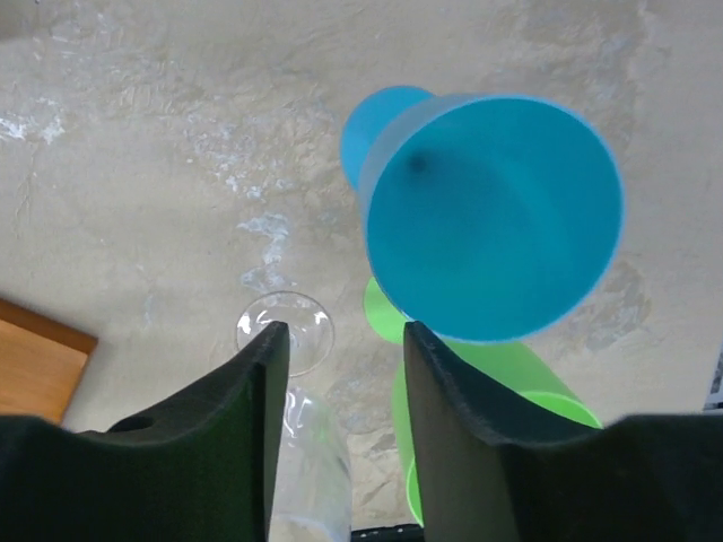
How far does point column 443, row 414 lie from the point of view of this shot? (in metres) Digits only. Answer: 0.083
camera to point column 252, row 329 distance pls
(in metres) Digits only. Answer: 0.343
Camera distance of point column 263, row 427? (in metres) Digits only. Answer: 0.097
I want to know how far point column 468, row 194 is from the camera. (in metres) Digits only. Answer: 0.215
